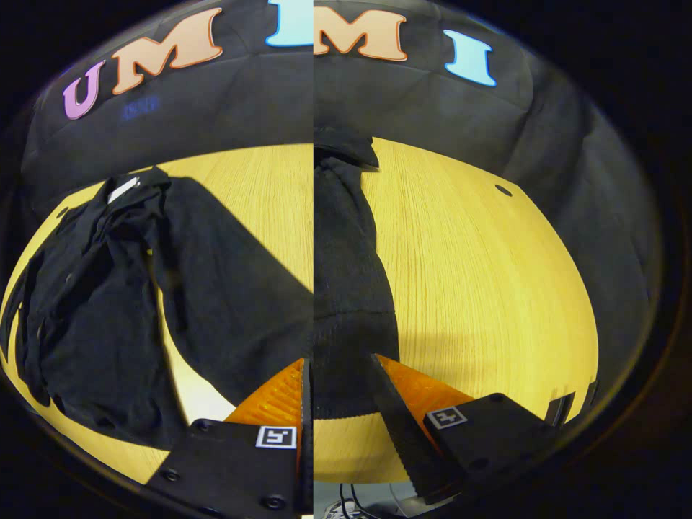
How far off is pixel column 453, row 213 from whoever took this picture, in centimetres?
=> 35.2cm from the camera.
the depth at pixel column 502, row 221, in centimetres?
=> That's 37.7cm.
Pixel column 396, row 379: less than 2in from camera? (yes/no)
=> No.
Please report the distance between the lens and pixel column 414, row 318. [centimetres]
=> I'd estimate 21.7cm.
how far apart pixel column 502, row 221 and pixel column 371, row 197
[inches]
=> Around 10.5in.
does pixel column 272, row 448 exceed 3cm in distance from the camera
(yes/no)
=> Yes.
